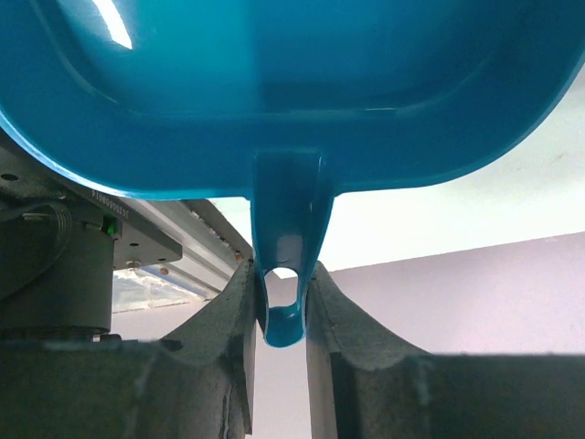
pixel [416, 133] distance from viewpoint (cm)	10.4
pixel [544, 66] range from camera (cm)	8.8
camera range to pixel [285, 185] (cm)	9.9
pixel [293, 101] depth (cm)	10.7
